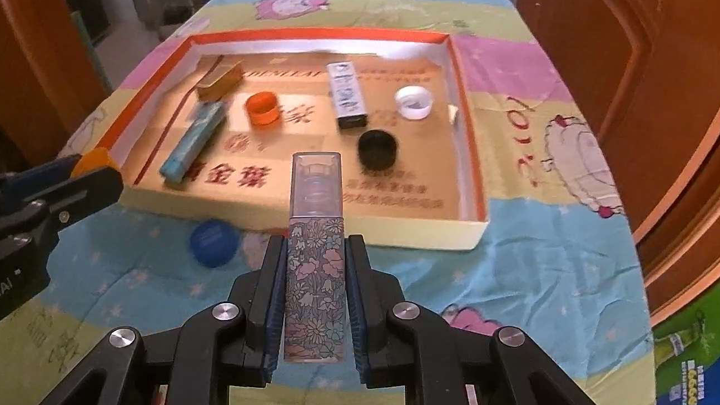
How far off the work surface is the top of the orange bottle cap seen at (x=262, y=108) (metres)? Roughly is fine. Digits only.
0.02

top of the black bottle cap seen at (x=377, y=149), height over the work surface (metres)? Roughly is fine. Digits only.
0.02

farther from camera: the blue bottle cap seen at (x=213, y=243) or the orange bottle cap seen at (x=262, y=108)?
orange bottle cap

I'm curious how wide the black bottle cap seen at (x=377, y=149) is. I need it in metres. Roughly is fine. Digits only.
0.03

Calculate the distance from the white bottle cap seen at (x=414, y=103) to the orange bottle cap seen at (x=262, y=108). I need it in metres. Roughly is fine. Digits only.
0.13

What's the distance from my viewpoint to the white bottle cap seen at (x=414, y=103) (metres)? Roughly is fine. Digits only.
0.27

